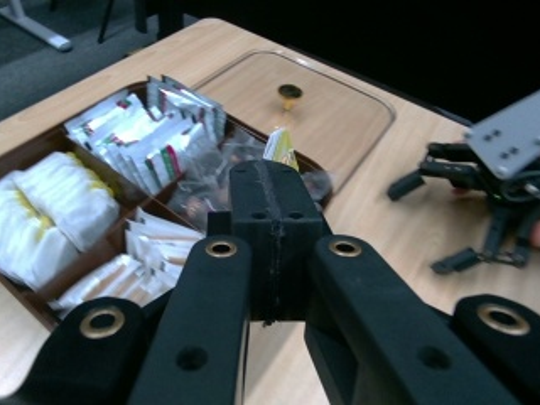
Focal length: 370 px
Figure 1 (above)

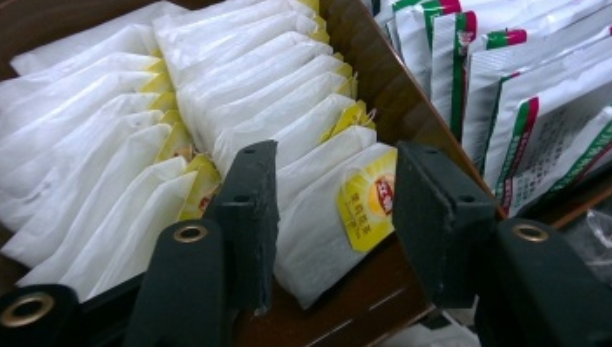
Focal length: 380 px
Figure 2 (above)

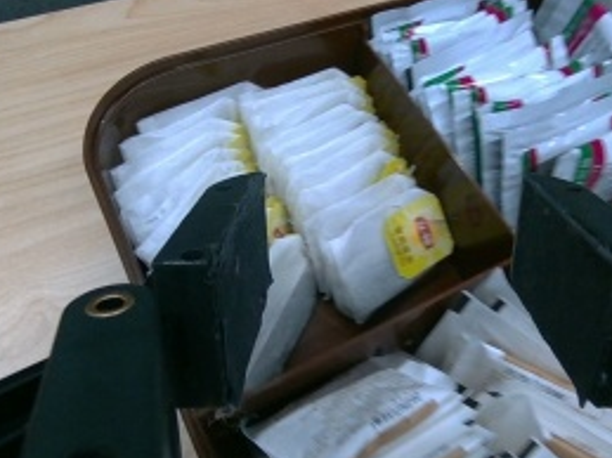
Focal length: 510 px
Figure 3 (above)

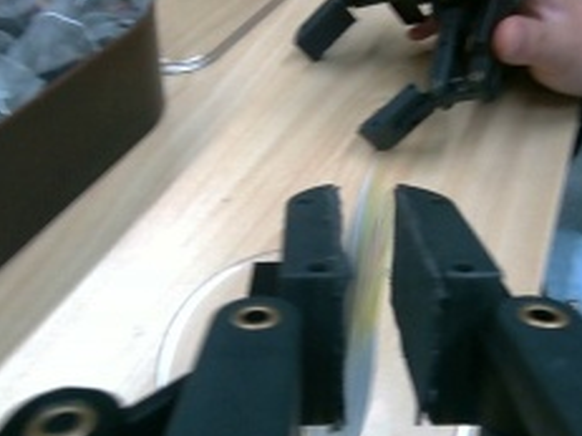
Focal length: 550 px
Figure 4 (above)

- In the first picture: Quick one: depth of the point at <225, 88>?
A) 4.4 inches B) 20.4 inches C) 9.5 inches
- B)
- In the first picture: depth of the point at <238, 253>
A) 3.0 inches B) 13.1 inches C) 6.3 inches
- A)
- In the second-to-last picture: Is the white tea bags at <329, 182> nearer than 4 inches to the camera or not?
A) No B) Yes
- A)
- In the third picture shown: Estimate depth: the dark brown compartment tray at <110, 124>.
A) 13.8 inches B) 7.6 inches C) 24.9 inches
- B)
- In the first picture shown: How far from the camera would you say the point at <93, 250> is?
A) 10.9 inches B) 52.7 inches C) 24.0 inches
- A)
